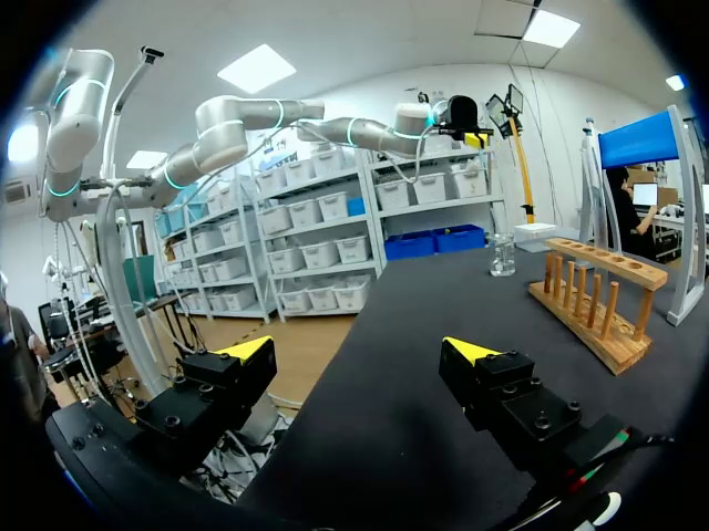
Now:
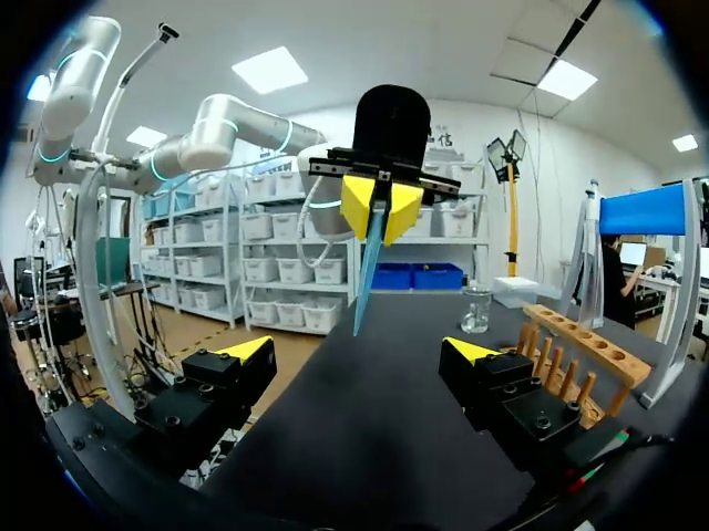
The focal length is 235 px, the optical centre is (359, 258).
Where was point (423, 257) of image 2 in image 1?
[443, 221]
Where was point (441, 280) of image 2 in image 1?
[463, 241]
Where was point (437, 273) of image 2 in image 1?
[458, 235]
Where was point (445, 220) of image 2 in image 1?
[458, 182]
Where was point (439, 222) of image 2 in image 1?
[452, 185]
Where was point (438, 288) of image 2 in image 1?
[461, 248]
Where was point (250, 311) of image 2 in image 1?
[283, 303]
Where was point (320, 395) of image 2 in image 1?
[374, 346]
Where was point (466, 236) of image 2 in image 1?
[481, 194]
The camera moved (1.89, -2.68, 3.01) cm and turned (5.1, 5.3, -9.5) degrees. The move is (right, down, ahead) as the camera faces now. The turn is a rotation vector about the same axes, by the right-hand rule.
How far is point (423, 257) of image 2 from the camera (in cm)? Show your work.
In image 1: (443, 221)
Lens distortion: small
Without the rotation = (443, 221) rotated by (-5.1, -5.3, 9.5) degrees = (422, 255)
Parallax in y = 255 - 257 = -2 px, too small to triangulate
Depth ≈ 239.8 cm
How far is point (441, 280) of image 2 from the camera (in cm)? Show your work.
In image 1: (463, 241)
Lens distortion: too large to triangulate
Depth ≈ 178.7 cm
